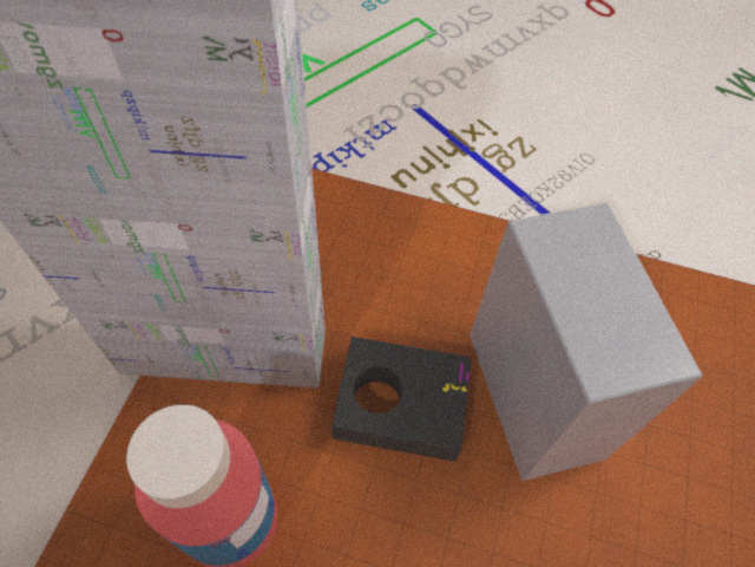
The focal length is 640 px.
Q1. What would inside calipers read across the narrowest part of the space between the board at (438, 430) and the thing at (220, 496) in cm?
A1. Roughly 3.7 centimeters

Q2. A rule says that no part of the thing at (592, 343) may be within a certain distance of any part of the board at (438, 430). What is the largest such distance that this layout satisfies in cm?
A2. Roughly 0.8 centimeters

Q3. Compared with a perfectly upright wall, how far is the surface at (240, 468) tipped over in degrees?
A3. Roughly 23 degrees

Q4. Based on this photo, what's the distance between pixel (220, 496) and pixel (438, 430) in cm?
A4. Roughly 11.6 centimeters

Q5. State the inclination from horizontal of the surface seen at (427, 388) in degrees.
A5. Roughly 0 degrees

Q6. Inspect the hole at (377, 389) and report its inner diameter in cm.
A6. Roughly 2.4 centimeters

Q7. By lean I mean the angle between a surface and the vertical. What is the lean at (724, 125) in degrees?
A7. Roughly 90 degrees

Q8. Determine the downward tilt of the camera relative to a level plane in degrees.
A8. Roughly 58 degrees

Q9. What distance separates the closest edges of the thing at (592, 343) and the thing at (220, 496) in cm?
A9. Roughly 11.4 centimeters

